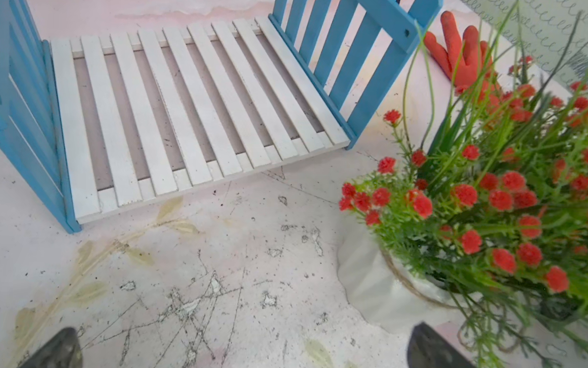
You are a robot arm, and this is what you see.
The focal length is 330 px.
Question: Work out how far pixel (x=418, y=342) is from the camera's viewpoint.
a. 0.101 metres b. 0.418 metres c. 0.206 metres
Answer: a. 0.101 metres

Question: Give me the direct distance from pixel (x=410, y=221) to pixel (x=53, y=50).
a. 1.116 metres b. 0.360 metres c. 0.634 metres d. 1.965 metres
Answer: b. 0.360 metres

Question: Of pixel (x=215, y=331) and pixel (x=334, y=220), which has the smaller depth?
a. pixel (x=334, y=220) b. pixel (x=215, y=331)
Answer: b. pixel (x=215, y=331)

